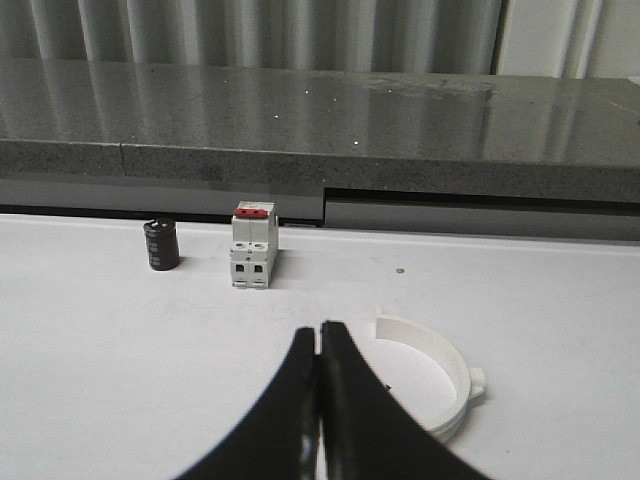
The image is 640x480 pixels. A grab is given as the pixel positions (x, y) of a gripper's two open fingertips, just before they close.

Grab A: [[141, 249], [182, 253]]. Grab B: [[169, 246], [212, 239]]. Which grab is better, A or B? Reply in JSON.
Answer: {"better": "A", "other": "finger_hits_object"}

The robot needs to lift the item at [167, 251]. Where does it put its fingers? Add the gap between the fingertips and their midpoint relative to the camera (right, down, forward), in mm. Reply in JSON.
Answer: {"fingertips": [[140, 255], [185, 246]], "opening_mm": 45, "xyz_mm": [-157, 23, 506]}

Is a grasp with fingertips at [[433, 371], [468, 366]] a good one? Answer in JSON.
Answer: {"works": true}

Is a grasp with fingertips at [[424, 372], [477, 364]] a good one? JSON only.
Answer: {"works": true}

